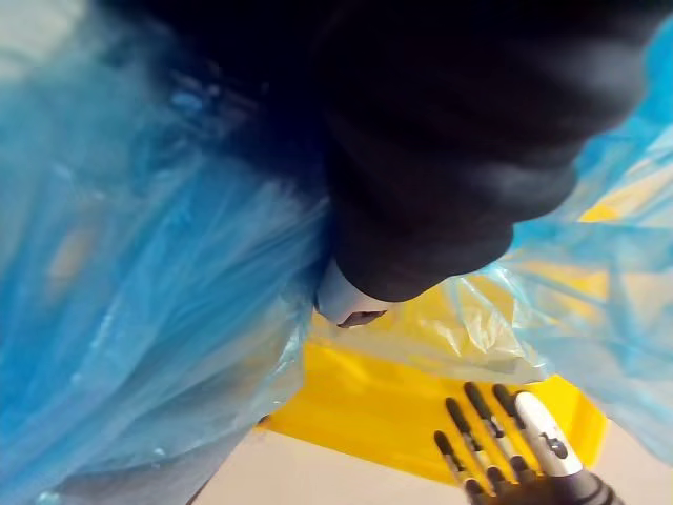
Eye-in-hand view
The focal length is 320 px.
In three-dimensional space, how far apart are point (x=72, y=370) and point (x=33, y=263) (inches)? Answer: around 0.9 inches
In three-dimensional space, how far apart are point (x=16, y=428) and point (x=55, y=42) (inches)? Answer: around 3.8 inches
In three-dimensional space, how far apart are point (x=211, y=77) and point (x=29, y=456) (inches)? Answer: around 3.5 inches
